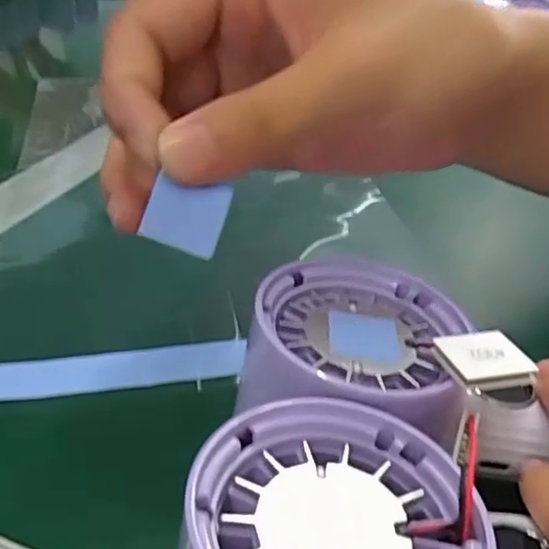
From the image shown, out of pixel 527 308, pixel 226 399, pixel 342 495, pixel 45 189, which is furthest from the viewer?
pixel 45 189

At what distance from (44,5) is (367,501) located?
98.7 centimetres

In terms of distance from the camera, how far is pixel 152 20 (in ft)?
0.586

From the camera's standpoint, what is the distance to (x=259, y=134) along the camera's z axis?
17.2cm

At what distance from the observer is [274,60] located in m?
0.204

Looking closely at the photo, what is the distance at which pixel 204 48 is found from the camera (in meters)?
0.189

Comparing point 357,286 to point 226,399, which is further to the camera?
point 226,399

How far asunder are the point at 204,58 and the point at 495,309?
0.228 meters

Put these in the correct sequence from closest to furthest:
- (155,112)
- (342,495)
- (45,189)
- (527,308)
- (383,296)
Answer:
(342,495) → (155,112) → (383,296) → (527,308) → (45,189)

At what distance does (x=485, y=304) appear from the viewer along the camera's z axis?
354mm

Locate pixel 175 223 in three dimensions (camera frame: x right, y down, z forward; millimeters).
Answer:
(-26, -13, 171)

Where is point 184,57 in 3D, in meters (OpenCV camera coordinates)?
(-0.025, -0.059, 0.189)

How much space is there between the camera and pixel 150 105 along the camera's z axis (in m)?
0.175

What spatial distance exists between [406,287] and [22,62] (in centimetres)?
101.7

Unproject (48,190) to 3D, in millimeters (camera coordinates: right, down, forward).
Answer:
(-133, -48, 395)

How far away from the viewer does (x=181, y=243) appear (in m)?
0.174

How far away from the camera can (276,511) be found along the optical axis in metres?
0.134

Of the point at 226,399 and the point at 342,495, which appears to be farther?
the point at 226,399

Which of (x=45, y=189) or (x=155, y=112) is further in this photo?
(x=45, y=189)

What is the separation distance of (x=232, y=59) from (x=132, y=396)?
126mm

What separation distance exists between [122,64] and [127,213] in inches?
1.56

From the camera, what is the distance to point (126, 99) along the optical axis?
0.563 feet

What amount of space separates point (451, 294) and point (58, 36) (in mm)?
877
